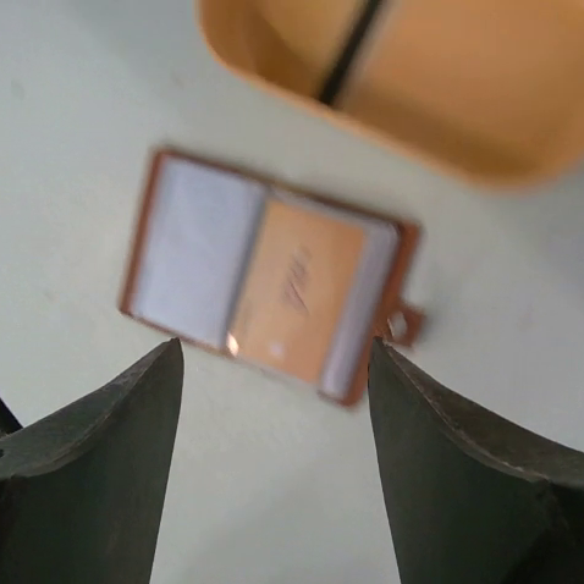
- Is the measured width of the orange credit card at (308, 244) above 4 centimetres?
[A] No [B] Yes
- B
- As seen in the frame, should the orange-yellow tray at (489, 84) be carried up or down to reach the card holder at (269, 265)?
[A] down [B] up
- A
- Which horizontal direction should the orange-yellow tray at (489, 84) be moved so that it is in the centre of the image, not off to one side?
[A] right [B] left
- B
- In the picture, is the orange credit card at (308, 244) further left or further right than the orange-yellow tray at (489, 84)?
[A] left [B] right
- A
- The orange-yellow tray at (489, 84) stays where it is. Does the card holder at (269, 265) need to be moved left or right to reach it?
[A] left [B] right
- B
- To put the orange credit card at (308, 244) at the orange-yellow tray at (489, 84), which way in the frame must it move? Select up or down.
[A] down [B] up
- B
